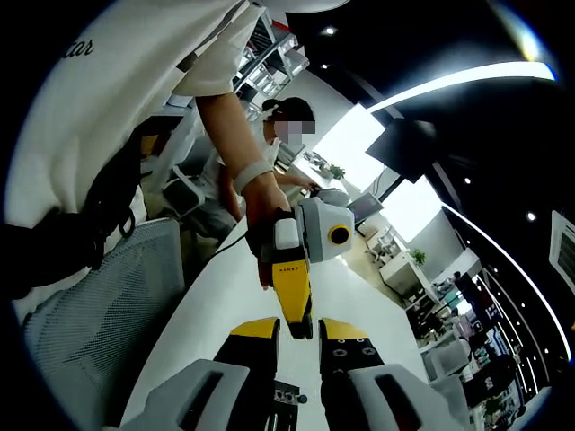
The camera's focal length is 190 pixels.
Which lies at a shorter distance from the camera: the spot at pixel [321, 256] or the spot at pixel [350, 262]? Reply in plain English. Looks like the spot at pixel [321, 256].
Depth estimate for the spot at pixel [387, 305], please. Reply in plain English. It's 0.96 m away.
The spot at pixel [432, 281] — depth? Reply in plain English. I'd say 4.89 m.
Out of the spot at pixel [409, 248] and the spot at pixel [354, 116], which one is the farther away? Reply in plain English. The spot at pixel [409, 248] is deeper.
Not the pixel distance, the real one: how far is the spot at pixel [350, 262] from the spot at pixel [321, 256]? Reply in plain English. About 3.38 m apart.
